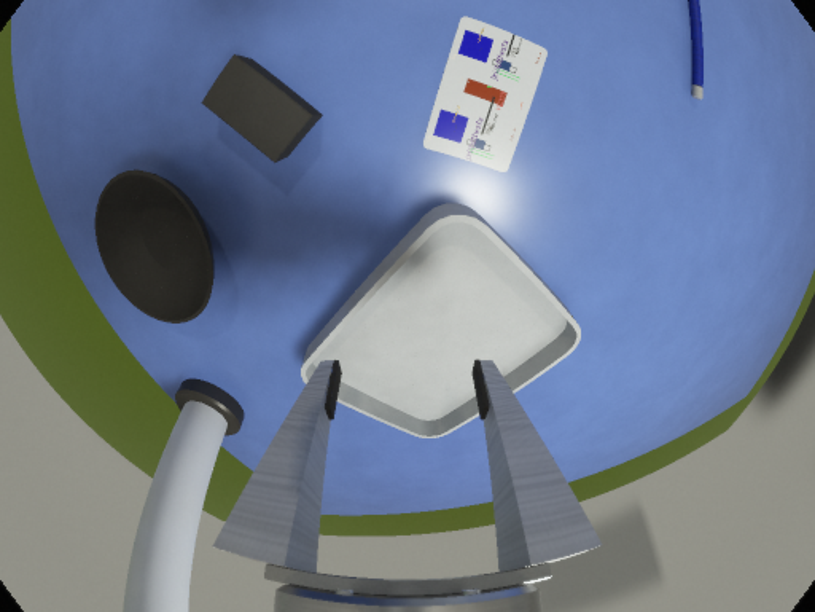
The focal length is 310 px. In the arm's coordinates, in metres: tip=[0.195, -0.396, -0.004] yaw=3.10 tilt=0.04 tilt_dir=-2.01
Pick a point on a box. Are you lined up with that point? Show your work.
Box: pixel (260, 107)
Spot straight below the gripper: (404, 284)
Error right in the image: about -0.075 m
Error up in the image: about 0.124 m
Image right, in the arm's axes = (cos(yaw), sin(yaw)) = (cos(3.10), sin(3.10)) = (-0.999, 0.042)
Image up, in the arm's axes = (-sin(yaw), cos(yaw)) = (-0.042, -0.999)
Move = error right * image right + error up * image up = -0.075 * (-0.999, 0.042) + 0.124 * (-0.042, -0.999) = (0.070, -0.127) m
New position = tip + move = (0.195, -0.396) + (0.070, -0.127) = (0.265, -0.523) m
Distance to move = sqrt(0.070^2 + (-0.127)^2) = 0.145 m
Lined up (within 0.02 m)? 0.145 >= 0.02, so no
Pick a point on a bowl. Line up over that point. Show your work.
Bowl: pixel (155, 246)
Spot straight below the gripper: (404, 284)
Error right in the image: about -0.200 m
Error up in the image: about 0.044 m
Image right, in the arm's axes = (cos(yaw), sin(yaw)) = (cos(3.10), sin(3.10)) = (-0.999, 0.042)
Image up, in the arm's axes = (-sin(yaw), cos(yaw)) = (-0.042, -0.999)
Move = error right * image right + error up * image up = -0.200 * (-0.999, 0.042) + 0.044 * (-0.042, -0.999) = (0.198, -0.052) m
New position = tip + move = (0.195, -0.396) + (0.198, -0.052) = (0.393, -0.448) m
Distance to move = sqrt(0.198^2 + (-0.052)^2) = 0.205 m
Already lined up (within 0.02 m)? 0.205 >= 0.02, so no
